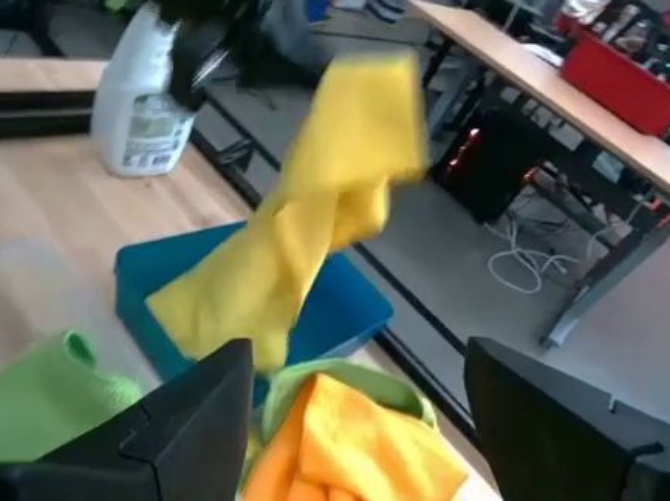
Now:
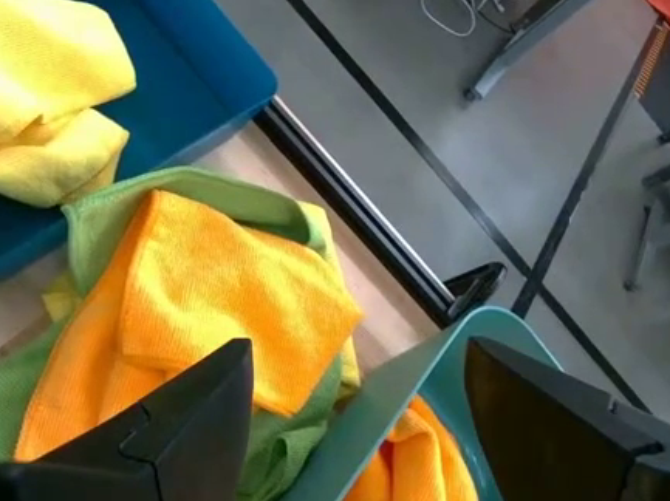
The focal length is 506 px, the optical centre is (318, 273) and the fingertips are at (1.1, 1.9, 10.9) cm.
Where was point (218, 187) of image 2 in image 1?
[360, 375]
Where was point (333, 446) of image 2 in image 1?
out of view
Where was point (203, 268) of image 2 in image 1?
[350, 426]
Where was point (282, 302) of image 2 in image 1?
[406, 456]
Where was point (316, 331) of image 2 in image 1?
[432, 481]
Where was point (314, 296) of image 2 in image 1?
[429, 455]
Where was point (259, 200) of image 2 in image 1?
[386, 385]
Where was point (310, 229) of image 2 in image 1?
[422, 408]
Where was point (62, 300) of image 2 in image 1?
[253, 446]
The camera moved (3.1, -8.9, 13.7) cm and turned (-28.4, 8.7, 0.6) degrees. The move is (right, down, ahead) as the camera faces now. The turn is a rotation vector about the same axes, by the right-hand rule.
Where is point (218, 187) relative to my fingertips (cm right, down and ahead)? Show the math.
In image 1: (360, 375)
Lens distortion: small
Without the rotation = (360, 375) rotated by (28.4, -8.7, -0.6) degrees = (281, 118)
Disparity in y = 118 - 187 = -69 px
Pixels from centre = 118 - 273 = -155 px
Depth = (focal length * move down - pixels from centre * move ahead) / disparity = (506 * (-8.9) - (-155) * 13.7) / (-69) = (-4503.4 - (-2123.5)) / (-69) = -2379.9 / (-69) = 34.5 cm
Right of the camera = (x - centre x) * depth / focal length = (218 - 318) * 34.5 / 506 = -6.8 cm
Down from the camera = (y - centre y) * depth / focal length = (187 - 273) * 34.5 / 506 = -5.9 cm
From the fingertips = (right, down, depth) - fingertips = (-6.8, -5.9, 34.5) - (1.1, 1.9, 10.9) = (-7.9, -7.8, 23.6) cm
If I closed now, would that point be between the fingertips? no
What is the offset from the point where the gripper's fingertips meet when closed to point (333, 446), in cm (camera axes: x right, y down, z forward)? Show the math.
In image 1: out of view, so can't triangulate
Depth by eye ~ 32.9 cm
Right of the camera = (x - centre x) * depth / focal length = (333 - 318) * 32.9 / 506 = 1.0 cm
Down from the camera = (y - centre y) * depth / focal length = (446 - 273) * 32.9 / 506 = 11.2 cm
From the fingertips = (right, down, depth) - fingertips = (1.0, 11.2, 32.9) - (1.1, 1.9, 10.9) = (-0.1, 9.3, 22.0) cm
If I closed now, would that point be between the fingertips? no
